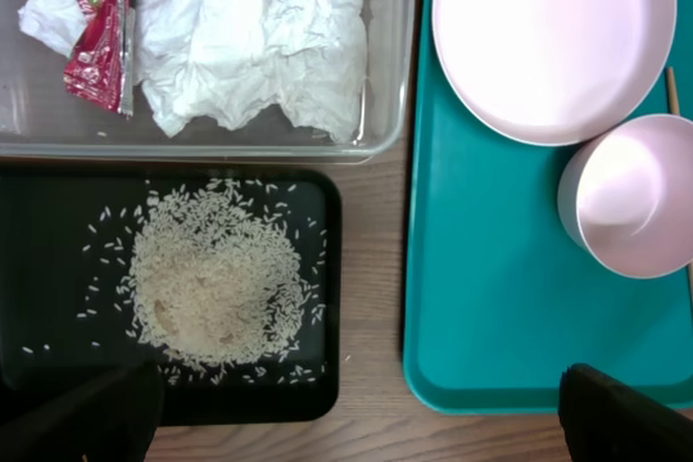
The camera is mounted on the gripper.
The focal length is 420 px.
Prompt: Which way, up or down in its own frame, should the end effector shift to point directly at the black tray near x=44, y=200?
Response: Down

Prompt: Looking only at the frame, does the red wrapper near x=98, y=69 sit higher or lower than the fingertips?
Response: Higher

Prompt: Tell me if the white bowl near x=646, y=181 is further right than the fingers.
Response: Yep

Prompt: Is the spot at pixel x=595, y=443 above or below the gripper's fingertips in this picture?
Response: Below

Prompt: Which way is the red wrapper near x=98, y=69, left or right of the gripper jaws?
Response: Left

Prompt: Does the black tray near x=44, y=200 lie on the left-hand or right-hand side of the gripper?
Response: Left

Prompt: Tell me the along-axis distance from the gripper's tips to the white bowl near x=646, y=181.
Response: Approx. 26 centimetres

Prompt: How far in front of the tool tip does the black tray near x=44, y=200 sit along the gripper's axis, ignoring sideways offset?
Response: Approx. 21 centimetres

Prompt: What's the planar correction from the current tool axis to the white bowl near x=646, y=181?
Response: 24 centimetres to the right, then 4 centimetres down

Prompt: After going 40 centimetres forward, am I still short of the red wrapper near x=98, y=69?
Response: Nope

